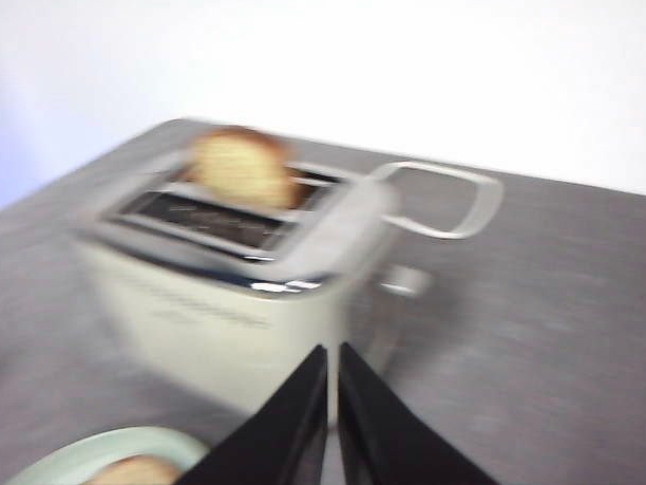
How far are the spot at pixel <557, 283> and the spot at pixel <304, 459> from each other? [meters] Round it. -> Around 0.51 meters.
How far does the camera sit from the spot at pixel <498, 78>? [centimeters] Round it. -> Around 65 centimeters.
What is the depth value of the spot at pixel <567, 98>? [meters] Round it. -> Around 0.62 meters.
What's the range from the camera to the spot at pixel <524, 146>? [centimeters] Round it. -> Around 68 centimeters.
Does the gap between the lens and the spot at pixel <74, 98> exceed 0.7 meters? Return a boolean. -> True
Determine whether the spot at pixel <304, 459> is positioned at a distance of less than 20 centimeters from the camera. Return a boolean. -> True
